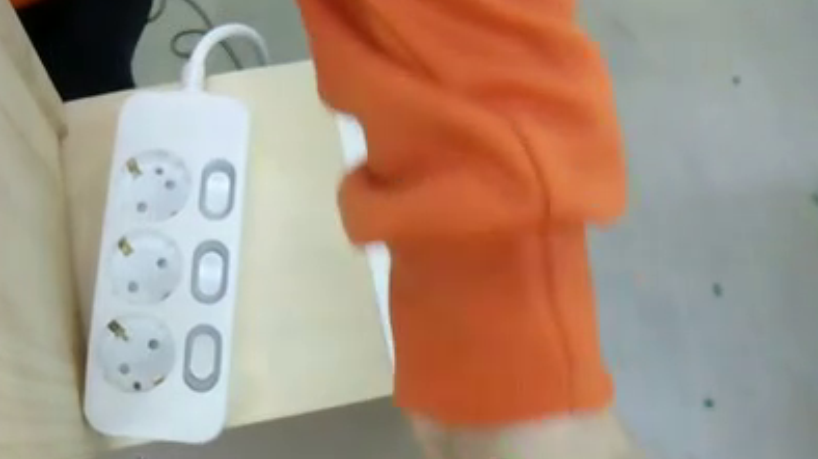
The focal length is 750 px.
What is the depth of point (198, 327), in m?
0.360
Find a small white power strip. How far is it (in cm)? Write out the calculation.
Location: (169, 248)
Opposite edges: (104, 224), (240, 237)
Size in the image = sqrt((240 - 104)^2 + (237 - 224)^2) = 137 px
True size ≈ 7.0 cm
Distance = focal length * true size / size in the image = 750 * 7.0 / 137 = 38.3 cm
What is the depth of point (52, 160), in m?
0.384
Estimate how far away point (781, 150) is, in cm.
154.8
